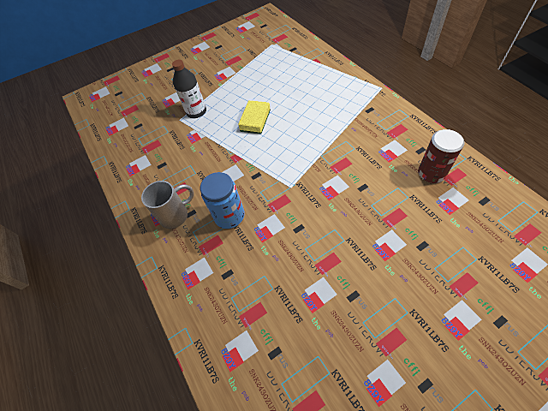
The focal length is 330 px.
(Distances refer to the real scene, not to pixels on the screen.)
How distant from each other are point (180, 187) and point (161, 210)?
6.9cm

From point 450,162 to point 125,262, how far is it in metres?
1.652

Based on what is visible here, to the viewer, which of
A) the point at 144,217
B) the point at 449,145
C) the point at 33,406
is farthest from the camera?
the point at 33,406

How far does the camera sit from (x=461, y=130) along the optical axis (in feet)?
6.662

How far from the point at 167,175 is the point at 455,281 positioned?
739mm

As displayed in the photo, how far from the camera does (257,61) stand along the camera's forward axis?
1.124 meters

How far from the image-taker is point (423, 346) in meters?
0.617

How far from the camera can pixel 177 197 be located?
0.767 meters

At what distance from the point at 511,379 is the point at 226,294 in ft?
1.791

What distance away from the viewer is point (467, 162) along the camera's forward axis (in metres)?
0.822

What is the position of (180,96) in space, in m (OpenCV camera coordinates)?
(-0.268, -0.312, 0.942)

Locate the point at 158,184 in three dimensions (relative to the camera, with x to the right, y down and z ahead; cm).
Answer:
(-26.9, -4.9, 77.0)

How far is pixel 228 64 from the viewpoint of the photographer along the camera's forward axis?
1132 millimetres

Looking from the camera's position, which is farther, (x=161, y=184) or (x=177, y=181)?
(x=177, y=181)

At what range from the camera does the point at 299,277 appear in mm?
711

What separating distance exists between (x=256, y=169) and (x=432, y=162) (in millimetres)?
428

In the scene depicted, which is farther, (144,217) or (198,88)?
(198,88)

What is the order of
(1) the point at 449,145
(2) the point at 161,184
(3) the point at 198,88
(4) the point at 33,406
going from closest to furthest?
(1) the point at 449,145 < (2) the point at 161,184 < (3) the point at 198,88 < (4) the point at 33,406

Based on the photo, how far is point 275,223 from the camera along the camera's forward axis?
2.583ft

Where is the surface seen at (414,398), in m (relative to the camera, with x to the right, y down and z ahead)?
(0.246, 0.337, 0.575)

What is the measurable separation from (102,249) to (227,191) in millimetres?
1475

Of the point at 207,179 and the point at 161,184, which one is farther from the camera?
the point at 161,184

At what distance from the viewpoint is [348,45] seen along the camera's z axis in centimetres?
259.1
